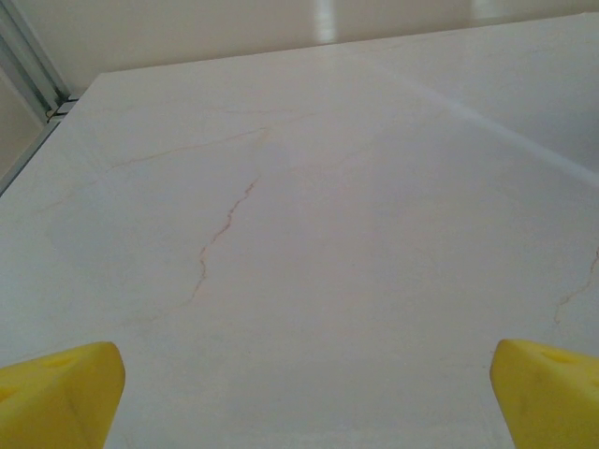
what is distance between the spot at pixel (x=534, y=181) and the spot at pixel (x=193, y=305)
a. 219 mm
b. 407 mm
a
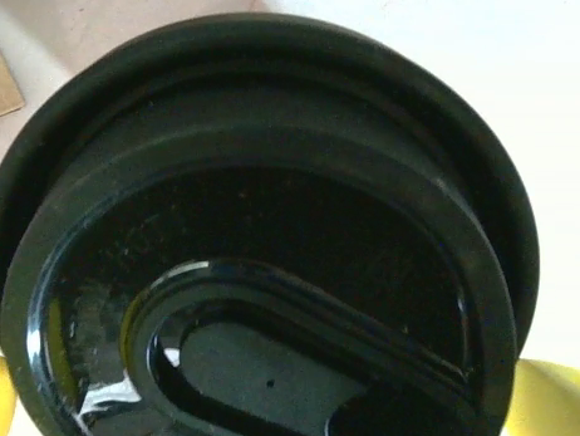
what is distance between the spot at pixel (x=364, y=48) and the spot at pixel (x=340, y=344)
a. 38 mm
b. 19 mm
a
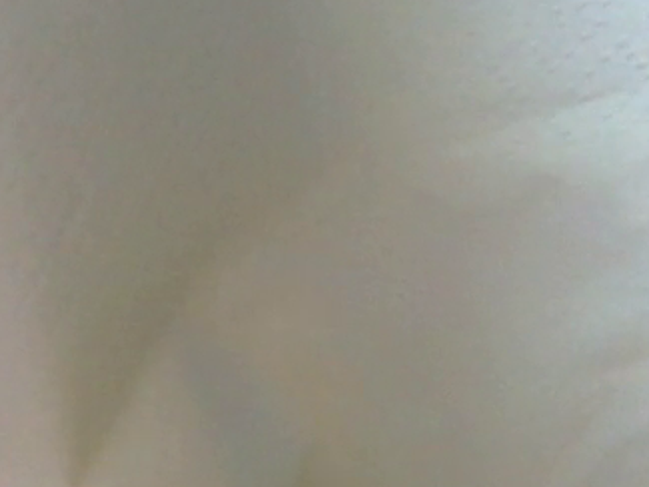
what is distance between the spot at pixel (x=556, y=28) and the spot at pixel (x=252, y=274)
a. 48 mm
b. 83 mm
a
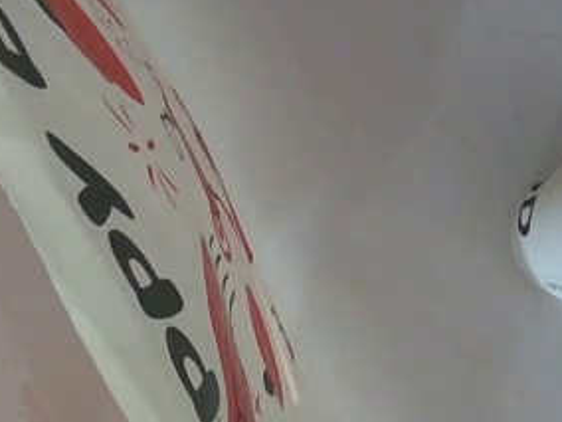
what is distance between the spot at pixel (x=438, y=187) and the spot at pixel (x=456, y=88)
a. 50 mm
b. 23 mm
a
